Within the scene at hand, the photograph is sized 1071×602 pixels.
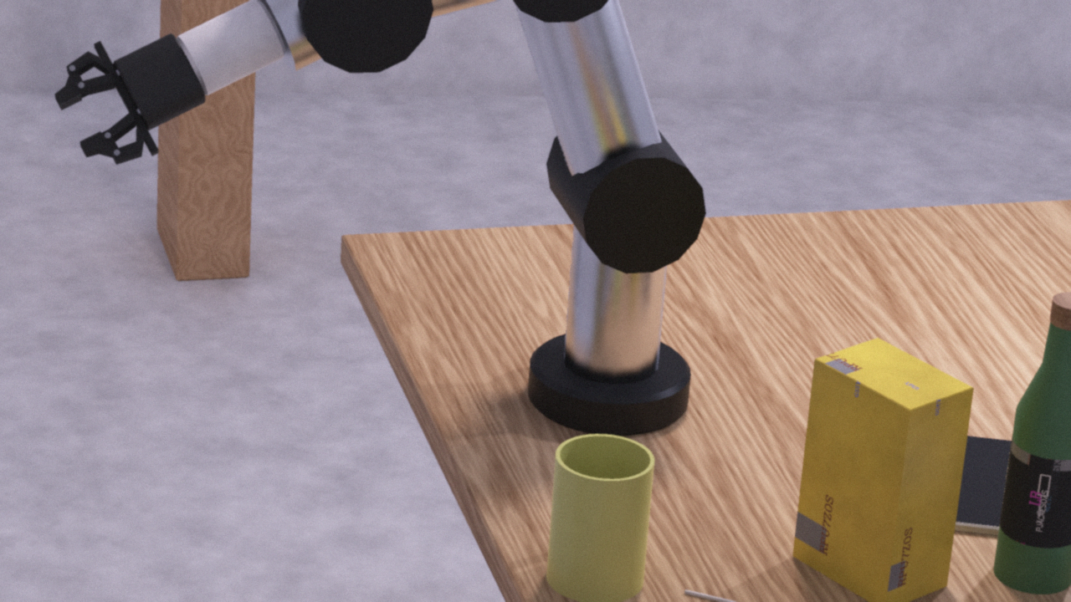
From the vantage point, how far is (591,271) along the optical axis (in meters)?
2.658

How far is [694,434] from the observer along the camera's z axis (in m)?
2.697

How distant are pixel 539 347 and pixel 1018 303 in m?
0.485

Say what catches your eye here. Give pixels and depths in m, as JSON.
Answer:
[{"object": "box", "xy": [882, 471], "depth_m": 2.423}]

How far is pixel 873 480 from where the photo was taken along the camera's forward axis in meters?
2.432

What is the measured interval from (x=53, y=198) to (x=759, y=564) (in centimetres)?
240.6

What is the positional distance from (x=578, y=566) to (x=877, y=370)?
0.863 ft

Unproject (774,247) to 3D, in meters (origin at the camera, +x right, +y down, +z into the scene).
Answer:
(0.220, -0.050, 3.046)

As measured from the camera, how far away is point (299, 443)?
13.464 feet

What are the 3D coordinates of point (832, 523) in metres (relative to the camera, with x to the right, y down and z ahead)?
(0.222, 0.167, 2.479)

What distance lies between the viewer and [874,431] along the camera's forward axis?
2.419 metres

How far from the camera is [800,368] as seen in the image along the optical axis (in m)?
2.820

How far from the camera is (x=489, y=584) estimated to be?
3820mm

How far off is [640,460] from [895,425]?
0.632 ft

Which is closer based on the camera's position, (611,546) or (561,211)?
(611,546)

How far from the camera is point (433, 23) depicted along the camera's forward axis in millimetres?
5133

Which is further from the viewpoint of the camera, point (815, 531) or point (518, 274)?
point (518, 274)
